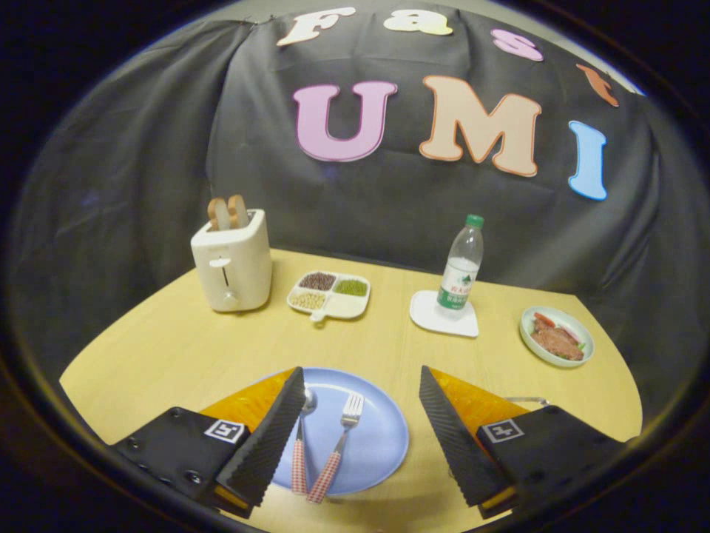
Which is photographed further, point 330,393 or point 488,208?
point 488,208

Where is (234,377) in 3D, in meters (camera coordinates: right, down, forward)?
(-0.184, 0.186, 0.292)

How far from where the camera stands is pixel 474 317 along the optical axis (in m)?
0.44

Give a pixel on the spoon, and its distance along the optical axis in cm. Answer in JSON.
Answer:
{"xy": [301, 445], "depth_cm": 19.6}

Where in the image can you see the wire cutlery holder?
(528, 400)

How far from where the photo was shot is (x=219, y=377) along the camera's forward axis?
288 millimetres

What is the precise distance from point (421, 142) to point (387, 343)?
1.766ft

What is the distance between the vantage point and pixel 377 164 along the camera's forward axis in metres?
0.58

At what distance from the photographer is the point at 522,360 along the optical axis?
325mm

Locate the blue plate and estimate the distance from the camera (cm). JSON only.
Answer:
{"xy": [376, 437], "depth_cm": 21.3}

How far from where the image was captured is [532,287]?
0.60m

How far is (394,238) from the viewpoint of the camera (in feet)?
2.21

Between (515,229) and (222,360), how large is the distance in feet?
2.46

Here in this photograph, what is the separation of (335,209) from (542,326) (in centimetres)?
62.5

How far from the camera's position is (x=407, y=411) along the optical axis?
0.848 feet

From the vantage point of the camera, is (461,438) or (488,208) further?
(488,208)

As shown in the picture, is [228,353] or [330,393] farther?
[228,353]

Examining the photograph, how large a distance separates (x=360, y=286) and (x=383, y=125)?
47.0cm

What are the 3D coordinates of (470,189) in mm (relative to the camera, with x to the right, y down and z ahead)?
(291, -230, 545)

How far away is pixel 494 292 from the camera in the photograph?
0.55 m
